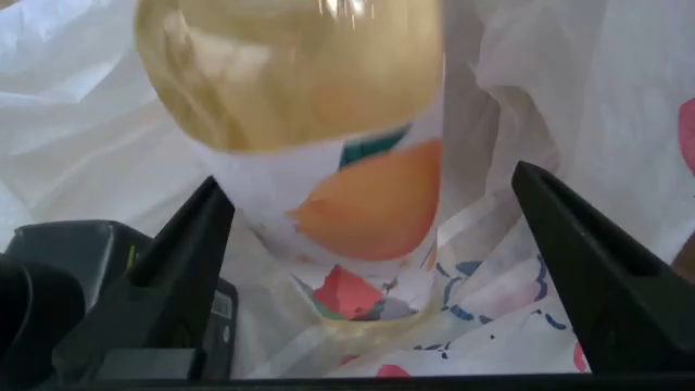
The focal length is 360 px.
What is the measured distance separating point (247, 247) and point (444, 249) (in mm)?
102

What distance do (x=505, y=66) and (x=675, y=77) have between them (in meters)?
0.109

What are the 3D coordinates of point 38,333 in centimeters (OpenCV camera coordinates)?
(-6.7, 3.0, 7.6)

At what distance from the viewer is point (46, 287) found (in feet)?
0.260

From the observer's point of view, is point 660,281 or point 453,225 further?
point 453,225

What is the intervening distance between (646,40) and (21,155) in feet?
0.663

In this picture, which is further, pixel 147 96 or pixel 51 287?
pixel 147 96

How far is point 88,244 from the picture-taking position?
9.3cm

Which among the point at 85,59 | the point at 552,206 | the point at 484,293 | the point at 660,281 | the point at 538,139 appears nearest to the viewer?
the point at 660,281

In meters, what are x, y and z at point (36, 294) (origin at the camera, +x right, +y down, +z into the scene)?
(-0.068, 0.022, 0.077)

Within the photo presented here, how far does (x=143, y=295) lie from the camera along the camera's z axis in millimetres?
72

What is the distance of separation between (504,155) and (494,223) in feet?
0.140

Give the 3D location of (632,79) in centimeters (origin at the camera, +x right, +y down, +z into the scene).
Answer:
(8.0, -3.2, 10.0)

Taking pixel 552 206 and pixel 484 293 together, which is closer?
pixel 552 206

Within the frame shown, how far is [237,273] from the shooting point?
18.1 cm

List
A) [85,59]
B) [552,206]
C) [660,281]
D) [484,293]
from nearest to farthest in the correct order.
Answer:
[660,281]
[552,206]
[85,59]
[484,293]

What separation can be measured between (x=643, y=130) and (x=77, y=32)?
174 mm

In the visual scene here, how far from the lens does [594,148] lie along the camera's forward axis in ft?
0.395

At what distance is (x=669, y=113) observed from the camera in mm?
90

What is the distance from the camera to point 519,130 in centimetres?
19.4

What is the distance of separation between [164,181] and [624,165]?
16.8 cm

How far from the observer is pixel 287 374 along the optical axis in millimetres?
159

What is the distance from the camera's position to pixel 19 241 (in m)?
0.096
